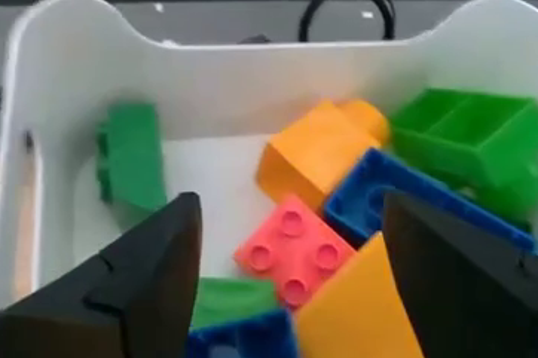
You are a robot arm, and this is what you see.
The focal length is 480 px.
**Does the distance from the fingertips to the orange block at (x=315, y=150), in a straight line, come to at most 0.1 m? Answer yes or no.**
Yes

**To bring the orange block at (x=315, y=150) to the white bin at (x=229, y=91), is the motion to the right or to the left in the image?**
Left

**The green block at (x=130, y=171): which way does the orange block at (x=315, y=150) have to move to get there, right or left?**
Left

